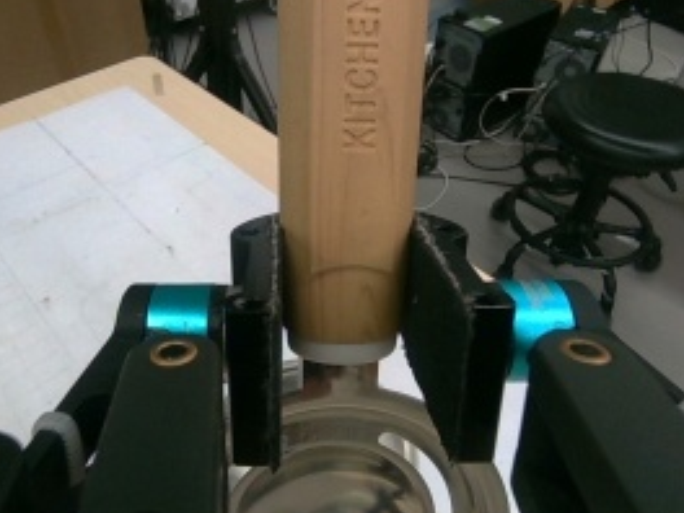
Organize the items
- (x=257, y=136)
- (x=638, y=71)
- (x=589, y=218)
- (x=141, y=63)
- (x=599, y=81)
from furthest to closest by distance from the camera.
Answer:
1. (x=638, y=71)
2. (x=589, y=218)
3. (x=599, y=81)
4. (x=141, y=63)
5. (x=257, y=136)

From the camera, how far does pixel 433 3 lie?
8.358 feet

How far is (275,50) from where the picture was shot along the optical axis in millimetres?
2231

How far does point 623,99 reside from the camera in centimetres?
115.0

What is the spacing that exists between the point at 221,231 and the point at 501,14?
4.676 ft

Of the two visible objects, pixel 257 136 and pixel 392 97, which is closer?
pixel 392 97

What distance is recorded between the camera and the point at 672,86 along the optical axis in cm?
119.7

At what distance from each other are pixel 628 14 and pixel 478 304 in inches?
116.72

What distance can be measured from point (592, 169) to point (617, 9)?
5.347ft

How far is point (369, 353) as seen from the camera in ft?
0.34

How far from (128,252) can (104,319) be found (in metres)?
0.08

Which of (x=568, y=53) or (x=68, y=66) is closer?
(x=568, y=53)

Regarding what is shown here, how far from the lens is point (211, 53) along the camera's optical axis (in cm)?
150.3

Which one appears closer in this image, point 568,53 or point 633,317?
point 633,317

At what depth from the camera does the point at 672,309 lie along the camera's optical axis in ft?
4.65

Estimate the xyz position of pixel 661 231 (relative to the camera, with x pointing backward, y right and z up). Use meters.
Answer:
(-1.618, 0.861, 0.068)

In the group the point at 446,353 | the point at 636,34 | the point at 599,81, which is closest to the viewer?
the point at 446,353

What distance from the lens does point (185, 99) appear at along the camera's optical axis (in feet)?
2.47

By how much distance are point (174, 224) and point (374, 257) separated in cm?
48.6

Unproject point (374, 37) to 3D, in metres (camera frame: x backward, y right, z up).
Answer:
(-0.087, 0.005, 0.034)

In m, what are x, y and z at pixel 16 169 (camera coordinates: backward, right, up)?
(-0.598, -0.368, 0.098)

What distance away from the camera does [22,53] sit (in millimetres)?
1738

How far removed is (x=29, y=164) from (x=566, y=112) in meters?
0.97
